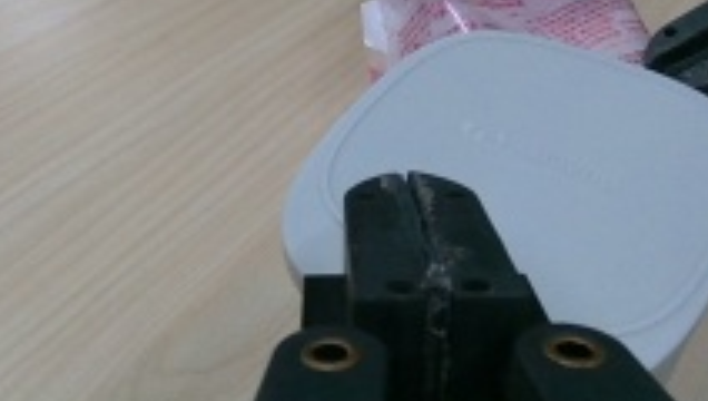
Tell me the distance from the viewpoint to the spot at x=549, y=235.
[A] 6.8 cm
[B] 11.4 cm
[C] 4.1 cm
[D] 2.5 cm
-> [B] 11.4 cm
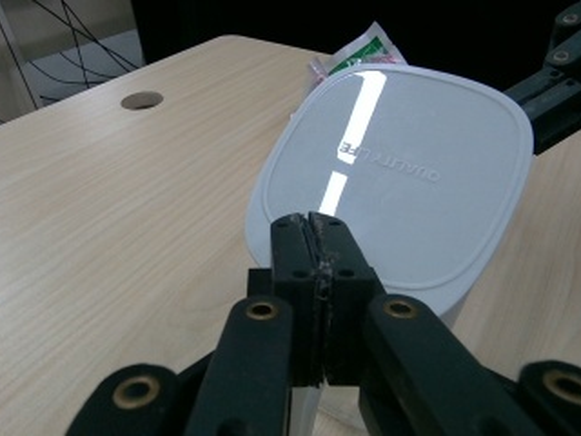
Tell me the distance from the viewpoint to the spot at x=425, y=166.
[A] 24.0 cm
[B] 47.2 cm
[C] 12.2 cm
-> [C] 12.2 cm
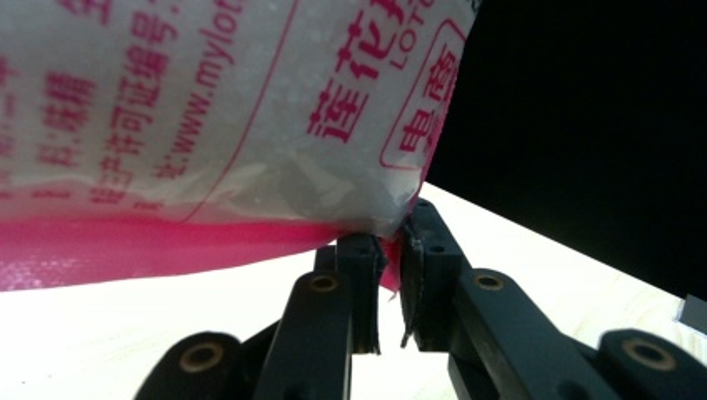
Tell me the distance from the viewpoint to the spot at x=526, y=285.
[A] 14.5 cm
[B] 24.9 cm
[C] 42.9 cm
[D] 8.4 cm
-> [B] 24.9 cm
